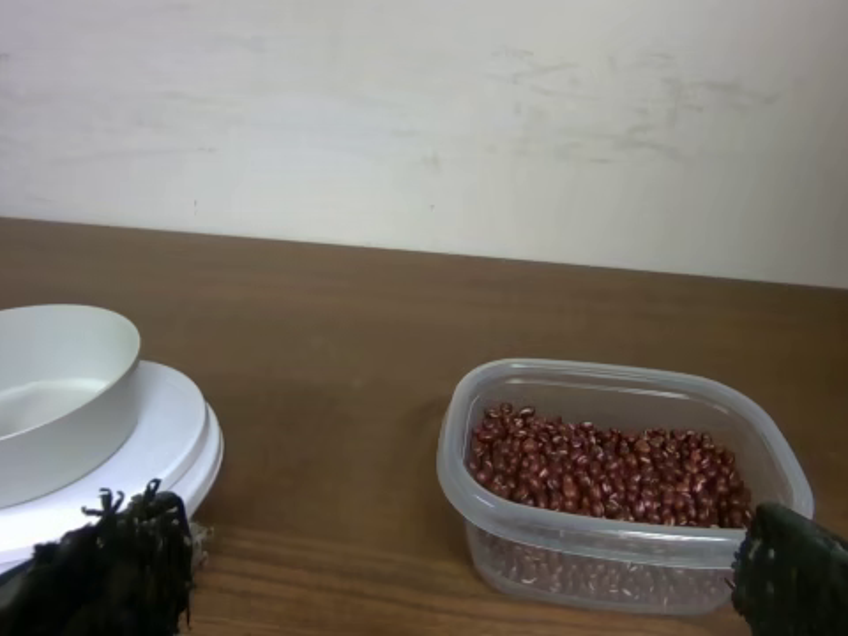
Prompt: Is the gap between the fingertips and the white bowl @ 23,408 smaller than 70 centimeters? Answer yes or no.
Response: Yes.

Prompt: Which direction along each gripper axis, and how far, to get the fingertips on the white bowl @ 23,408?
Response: 24.3 centimeters to the left / 10.1 centimeters down / 18.4 centimeters forward.

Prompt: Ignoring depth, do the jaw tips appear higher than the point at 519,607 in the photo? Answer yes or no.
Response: Yes.

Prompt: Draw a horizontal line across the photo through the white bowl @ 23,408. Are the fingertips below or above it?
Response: Below.

